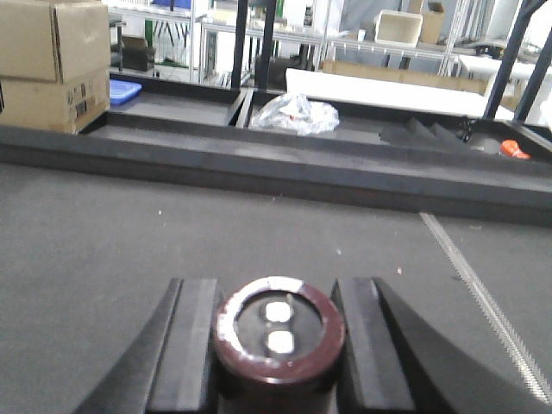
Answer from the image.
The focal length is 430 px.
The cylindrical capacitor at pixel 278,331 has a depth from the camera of 4 in.
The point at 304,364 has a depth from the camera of 3 in.
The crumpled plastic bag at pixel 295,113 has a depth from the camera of 58 in.
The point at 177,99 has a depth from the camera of 66 in.
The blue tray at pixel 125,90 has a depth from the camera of 63 in.
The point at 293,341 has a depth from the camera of 3 in.
